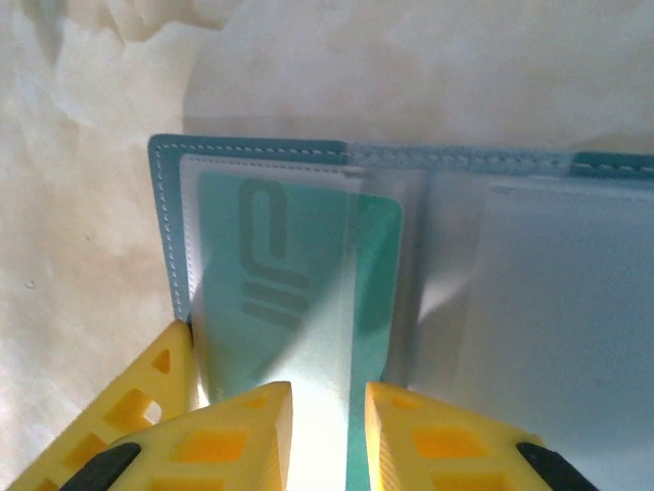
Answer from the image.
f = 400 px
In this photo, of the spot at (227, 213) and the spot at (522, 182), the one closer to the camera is the spot at (522, 182).
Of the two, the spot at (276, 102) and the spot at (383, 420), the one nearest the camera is the spot at (383, 420).
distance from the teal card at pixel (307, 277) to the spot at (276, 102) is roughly 43 millimetres
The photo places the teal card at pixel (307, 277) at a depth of 93 millimetres.
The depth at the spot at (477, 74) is 78 millimetres.
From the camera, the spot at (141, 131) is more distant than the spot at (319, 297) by 26 millimetres.
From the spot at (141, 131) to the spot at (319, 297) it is 75 millimetres.
